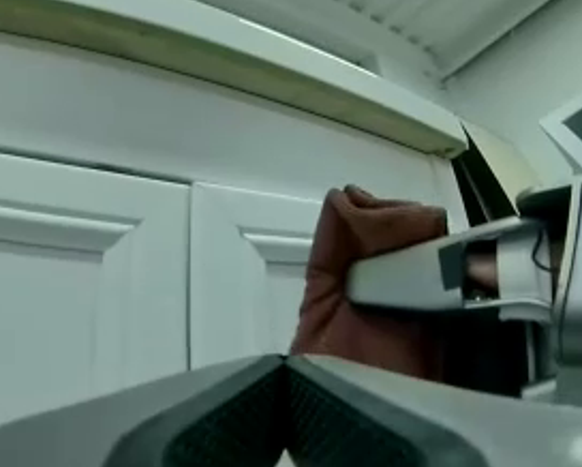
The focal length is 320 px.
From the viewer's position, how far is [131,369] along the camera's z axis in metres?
0.161

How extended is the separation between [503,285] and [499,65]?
10.120 feet

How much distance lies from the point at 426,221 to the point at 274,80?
177 mm

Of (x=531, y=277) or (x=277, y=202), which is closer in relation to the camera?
(x=531, y=277)

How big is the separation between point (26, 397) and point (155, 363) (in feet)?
0.236

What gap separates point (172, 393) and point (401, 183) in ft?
1.023

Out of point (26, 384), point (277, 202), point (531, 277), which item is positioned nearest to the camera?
point (531, 277)

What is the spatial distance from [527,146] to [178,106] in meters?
2.745

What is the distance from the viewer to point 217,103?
24.1 centimetres

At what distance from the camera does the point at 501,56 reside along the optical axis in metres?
2.241

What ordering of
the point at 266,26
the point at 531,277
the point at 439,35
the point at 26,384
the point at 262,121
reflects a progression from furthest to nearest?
the point at 439,35, the point at 266,26, the point at 262,121, the point at 26,384, the point at 531,277

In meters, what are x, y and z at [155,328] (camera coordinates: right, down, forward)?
(-0.076, 0.055, 0.173)

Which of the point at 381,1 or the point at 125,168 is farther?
the point at 381,1

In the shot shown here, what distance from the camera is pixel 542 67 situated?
1.979 m

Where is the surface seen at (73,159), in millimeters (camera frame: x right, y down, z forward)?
(-134, -43, 171)

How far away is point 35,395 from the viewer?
5.27 inches

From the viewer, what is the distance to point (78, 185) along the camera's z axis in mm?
169

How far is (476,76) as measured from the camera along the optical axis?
8.008ft

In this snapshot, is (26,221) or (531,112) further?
(531,112)

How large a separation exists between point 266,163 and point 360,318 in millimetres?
139

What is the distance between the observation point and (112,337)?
0.529 ft

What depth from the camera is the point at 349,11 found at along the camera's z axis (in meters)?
2.190

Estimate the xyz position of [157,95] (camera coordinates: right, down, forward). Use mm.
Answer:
(-100, -102, 214)
